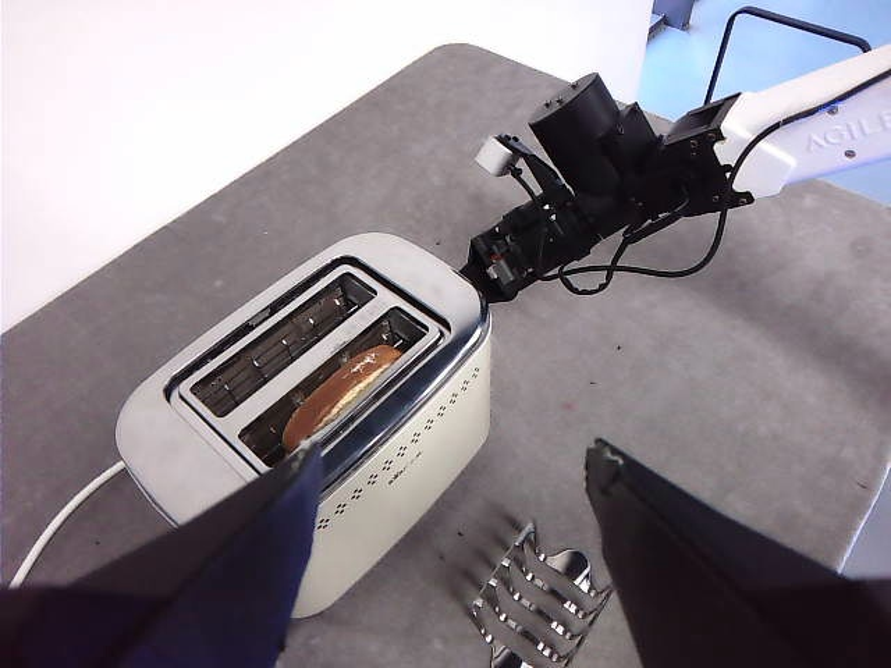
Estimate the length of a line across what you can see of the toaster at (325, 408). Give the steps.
True size: about 21.9 cm
Edge pixels: (231, 314), (427, 510)
Size in the image = sqrt((427 - 231)^2 + (510 - 314)^2) = 277 px
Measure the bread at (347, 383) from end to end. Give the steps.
True size: about 9.6 cm
Edge pixels: (283, 441), (388, 346)
Size in the image = sqrt((388 - 283)^2 + (441 - 346)^2) = 142 px
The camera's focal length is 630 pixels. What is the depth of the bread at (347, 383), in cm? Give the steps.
Distance = focal length * true size / size in the image = 630 * 9.6 / 142 = 42.6 cm
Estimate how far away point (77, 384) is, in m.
0.655
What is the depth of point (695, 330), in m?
0.659
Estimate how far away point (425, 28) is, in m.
0.998
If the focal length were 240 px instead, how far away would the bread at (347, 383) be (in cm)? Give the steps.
Distance = focal length * true size / size in the image = 240 * 9.6 / 142 = 16.2 cm
